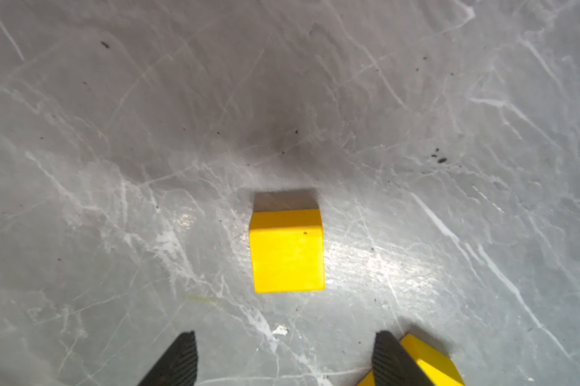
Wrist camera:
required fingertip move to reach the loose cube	right 1 mm, up 8 mm, forward 36 mm
